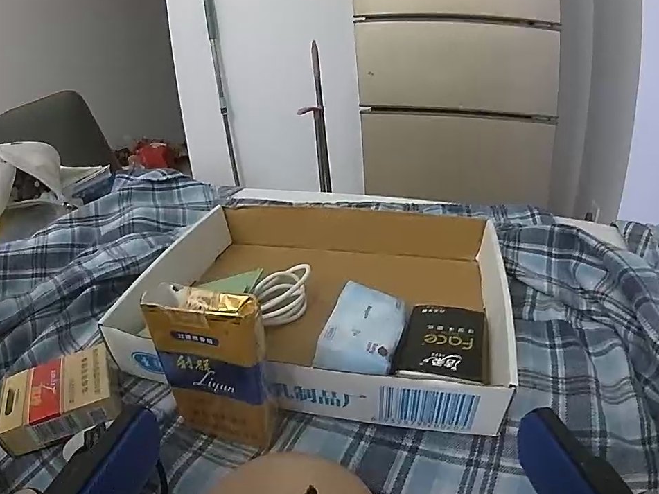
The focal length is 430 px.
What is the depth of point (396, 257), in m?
0.36
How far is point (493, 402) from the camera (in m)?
0.19
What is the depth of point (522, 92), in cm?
90.8
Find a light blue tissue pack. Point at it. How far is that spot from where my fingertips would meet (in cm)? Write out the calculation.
Where the fingertips would meet: pixel (338, 403), depth ~ 12.9 cm
Light blue tissue pack: pixel (362, 334), depth ~ 23.1 cm
Ahead = object depth - fingertip depth = 23.1 - 12.9 = 10.2 cm
Right of the fingertips ~ 1.4 cm
Down from the fingertips ~ -1.0 cm
Total distance = sqrt(ahead**2 + right**2 + down**2) = sqrt(10.2**2 + 1.4**2 + (-1.0)**2) = 10.3 cm
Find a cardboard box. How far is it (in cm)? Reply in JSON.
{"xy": [427, 259], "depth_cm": 35.2}
